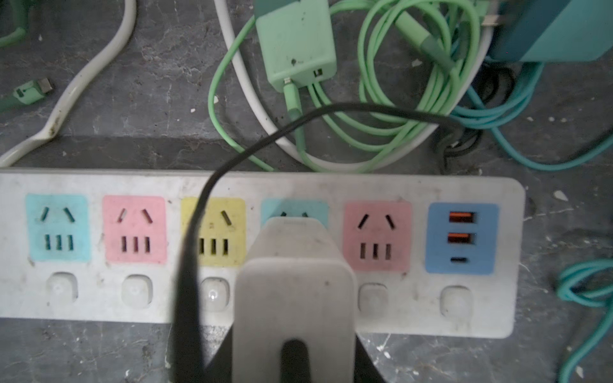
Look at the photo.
Input: Of the surface at 497,223 and the white plug at 294,298, which one is farther from the camera?
A: the white plug at 294,298 B: the surface at 497,223
Output: B
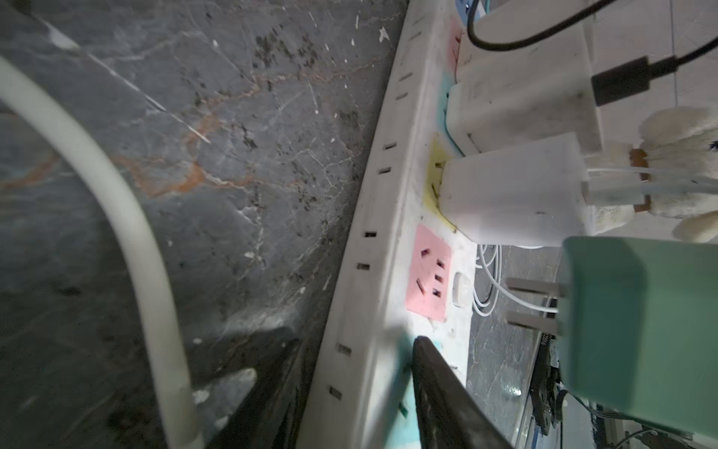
Input: Of the surface at 379,210 and the green plug at 637,318, which one is farther from the camera?
A: the surface at 379,210 B: the green plug at 637,318
Output: A
